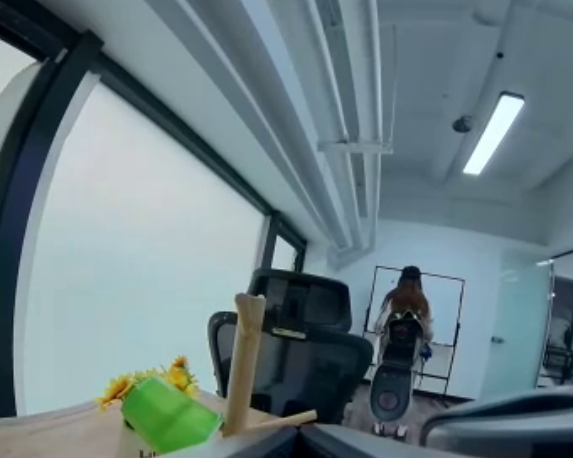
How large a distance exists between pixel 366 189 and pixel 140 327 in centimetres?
170.7

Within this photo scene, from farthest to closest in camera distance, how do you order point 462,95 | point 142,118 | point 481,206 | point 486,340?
point 481,206, point 486,340, point 462,95, point 142,118

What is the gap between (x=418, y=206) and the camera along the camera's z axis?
327.3 cm

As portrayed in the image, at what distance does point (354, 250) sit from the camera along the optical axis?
3251 mm

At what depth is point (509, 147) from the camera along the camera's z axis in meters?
2.46

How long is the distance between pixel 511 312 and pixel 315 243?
2.76 meters

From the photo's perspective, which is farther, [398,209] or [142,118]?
[398,209]

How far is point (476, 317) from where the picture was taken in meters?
2.62

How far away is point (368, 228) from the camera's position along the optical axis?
2.66 meters

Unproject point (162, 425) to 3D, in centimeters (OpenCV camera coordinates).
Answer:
(-10.3, 15.2, 15.1)

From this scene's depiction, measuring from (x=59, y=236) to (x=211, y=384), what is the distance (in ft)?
4.13

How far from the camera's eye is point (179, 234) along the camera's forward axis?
3.991 ft

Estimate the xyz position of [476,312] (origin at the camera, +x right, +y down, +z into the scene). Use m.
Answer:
(2.413, 0.934, 2.639)

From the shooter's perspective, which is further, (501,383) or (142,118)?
(501,383)

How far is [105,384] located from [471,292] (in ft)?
12.06

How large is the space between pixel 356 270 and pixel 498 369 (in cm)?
233.1

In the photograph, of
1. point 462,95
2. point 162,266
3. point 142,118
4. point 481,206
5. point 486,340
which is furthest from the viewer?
point 481,206

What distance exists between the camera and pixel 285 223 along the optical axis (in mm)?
2270

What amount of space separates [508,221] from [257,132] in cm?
362.9

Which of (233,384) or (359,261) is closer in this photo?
(233,384)

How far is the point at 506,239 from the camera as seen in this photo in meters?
2.86

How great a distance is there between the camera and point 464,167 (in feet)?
8.15

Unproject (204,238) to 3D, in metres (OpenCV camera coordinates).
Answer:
(-0.457, 0.042, 1.400)
